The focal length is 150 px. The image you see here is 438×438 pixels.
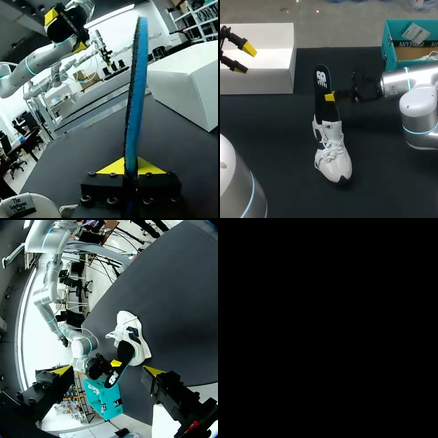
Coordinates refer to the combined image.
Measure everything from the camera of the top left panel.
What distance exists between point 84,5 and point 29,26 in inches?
145.14

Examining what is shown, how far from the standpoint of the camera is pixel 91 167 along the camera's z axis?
406 mm

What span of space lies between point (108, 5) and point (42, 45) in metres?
2.530

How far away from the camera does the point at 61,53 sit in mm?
546

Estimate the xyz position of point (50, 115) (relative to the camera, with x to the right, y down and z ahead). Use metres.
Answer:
(-0.855, 0.095, 2.040)

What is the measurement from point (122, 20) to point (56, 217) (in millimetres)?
5044

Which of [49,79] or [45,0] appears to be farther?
[45,0]

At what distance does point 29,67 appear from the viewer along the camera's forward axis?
21.88 inches

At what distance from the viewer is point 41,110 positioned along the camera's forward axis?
1.929 meters

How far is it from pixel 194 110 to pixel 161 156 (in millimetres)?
125

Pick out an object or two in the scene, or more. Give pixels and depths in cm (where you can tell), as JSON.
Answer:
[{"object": "shoe", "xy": [33, 216]}, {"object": "insole", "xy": [135, 92], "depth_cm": 8.1}]

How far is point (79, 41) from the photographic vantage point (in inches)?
12.65

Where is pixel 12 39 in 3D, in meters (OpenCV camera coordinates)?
(-3.194, -2.109, 3.626)

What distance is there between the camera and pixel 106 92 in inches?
57.01

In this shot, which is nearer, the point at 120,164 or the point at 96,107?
the point at 120,164

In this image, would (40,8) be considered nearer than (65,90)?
Yes

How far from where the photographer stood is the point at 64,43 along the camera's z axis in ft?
1.721

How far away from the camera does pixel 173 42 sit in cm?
305.2
